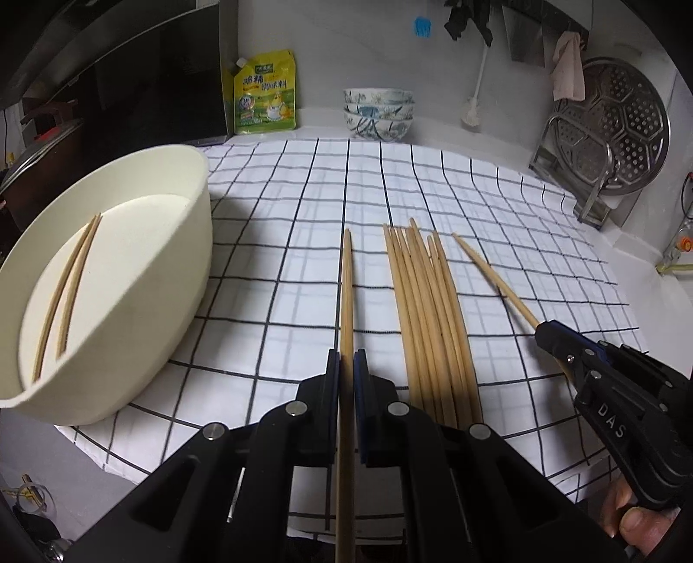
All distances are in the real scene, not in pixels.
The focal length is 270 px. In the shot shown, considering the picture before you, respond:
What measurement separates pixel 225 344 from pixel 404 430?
0.431 feet

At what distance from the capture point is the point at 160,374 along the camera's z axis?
0.137 metres

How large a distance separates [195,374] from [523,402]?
221 mm

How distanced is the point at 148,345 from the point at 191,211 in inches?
3.02

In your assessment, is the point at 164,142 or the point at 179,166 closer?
the point at 179,166

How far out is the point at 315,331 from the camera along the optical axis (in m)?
0.172

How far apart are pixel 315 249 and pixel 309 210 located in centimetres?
6.0

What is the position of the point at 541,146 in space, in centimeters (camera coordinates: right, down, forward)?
(44.6, -33.0, 41.7)

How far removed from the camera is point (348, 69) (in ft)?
1.224

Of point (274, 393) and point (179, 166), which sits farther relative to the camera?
point (179, 166)

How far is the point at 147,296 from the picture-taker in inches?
3.91

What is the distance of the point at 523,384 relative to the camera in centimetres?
15.2

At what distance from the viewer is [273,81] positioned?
376 mm

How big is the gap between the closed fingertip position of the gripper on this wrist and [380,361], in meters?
0.039

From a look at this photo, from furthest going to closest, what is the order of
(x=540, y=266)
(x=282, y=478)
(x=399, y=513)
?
(x=540, y=266)
(x=399, y=513)
(x=282, y=478)

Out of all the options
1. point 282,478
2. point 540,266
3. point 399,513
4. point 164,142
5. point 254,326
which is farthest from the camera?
point 164,142

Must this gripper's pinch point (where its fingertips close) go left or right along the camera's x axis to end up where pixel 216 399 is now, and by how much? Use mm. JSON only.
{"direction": "left", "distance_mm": 76}

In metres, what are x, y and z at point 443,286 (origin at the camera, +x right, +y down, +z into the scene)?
(0.077, -0.003, 0.201)

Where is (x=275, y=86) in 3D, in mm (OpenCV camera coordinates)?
(-135, -388, 383)

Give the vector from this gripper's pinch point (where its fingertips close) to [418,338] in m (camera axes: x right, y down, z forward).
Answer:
(0.048, -0.003, 0.040)

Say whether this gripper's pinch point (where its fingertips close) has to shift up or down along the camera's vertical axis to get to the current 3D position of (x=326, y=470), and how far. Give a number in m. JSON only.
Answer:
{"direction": "down", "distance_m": 0.059}

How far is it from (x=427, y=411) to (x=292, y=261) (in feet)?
0.489

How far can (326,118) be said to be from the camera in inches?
17.47

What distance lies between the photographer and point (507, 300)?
0.201m

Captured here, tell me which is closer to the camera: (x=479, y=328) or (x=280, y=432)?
(x=280, y=432)

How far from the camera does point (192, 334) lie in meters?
0.160

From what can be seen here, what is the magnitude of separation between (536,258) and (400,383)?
0.226m
